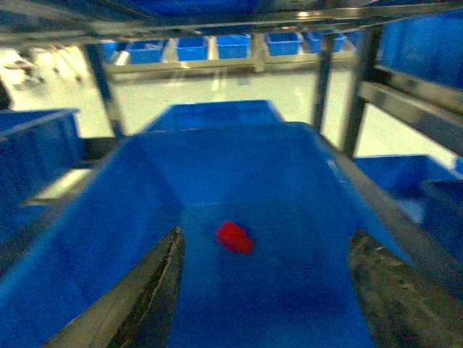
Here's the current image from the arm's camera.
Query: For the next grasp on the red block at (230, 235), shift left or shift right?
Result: left
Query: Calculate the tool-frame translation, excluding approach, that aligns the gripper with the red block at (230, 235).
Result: 0.022 m left, then 0.245 m down
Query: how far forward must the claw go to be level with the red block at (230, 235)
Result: about 0.291 m
